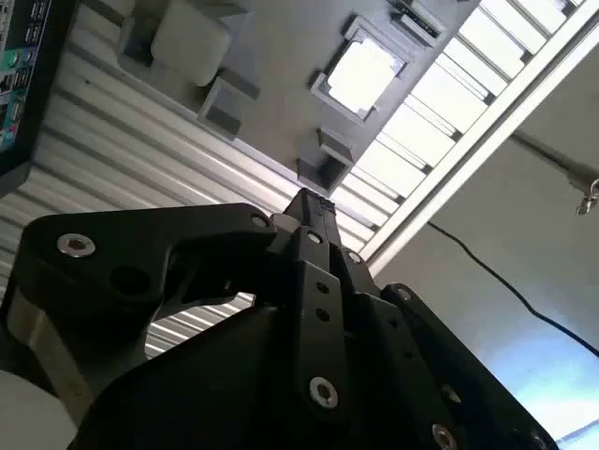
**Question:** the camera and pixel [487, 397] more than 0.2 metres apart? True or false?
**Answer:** false

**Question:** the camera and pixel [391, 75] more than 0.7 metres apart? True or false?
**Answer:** false

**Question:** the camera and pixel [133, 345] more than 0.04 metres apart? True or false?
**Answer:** true

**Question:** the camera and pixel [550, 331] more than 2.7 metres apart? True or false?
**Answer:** false

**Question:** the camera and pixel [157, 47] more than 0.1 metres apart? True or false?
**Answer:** true

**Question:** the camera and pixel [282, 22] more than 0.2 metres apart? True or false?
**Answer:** true

